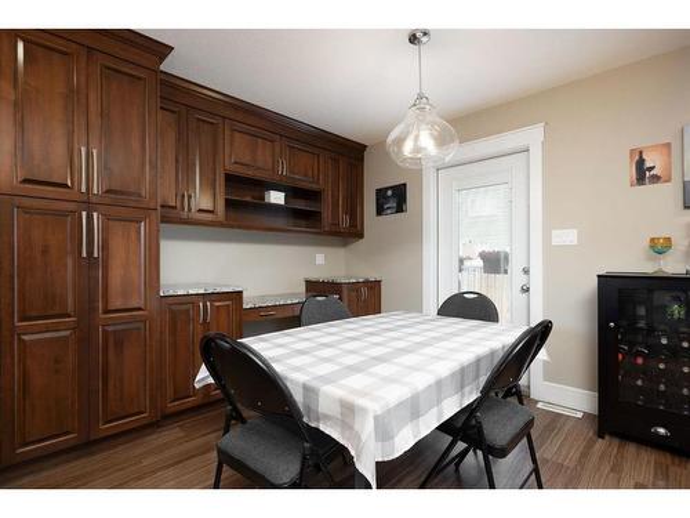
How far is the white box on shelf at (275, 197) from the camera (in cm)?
323.2
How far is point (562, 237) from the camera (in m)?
2.596
